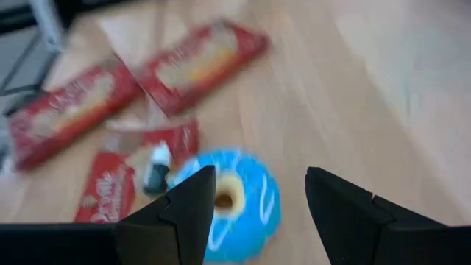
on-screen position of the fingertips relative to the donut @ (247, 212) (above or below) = above
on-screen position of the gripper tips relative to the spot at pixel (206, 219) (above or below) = above
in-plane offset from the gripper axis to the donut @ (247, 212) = left 3 mm; down 47 mm
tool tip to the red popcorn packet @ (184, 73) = 199 mm
